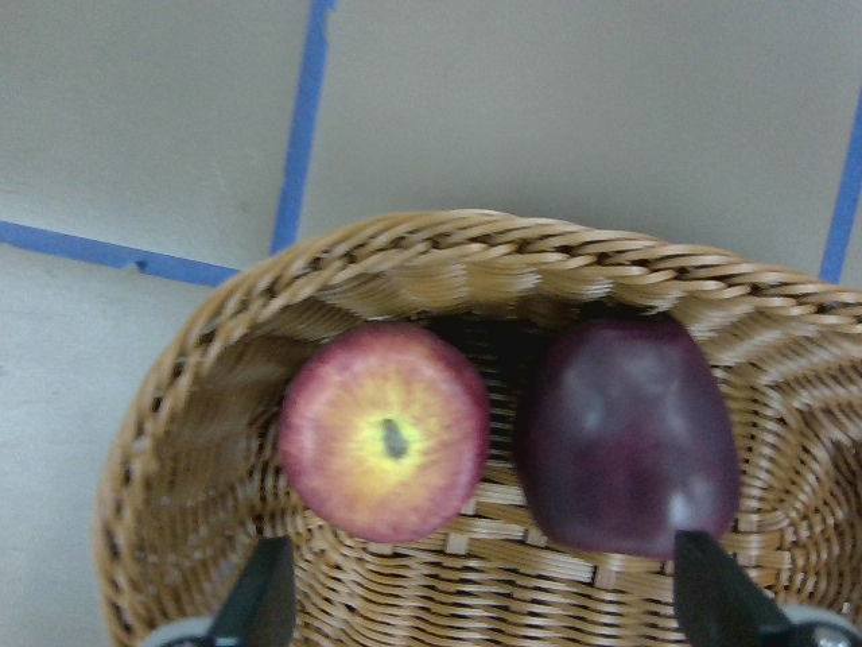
Q1. From the camera's view, a person staring at the red apple located at (387, 410) hears 'look at the dark maroon apple located at (626, 452)'. Which way do they turn, left or right?
A1. right

Q2. If this photo were placed immediately to the left of another photo, would the wicker basket located at (193, 488) be closer to the join than to this photo's outer edge?
A2. no

Q3. Suppose the robot wants the wicker basket located at (193, 488) to leave its view as fast as possible. Should it rotate the camera right or left?
A3. right

Q4. If the dark maroon apple located at (626, 452) were slid straight up to the top edge of the photo, would it still be in the left half?
A4. no

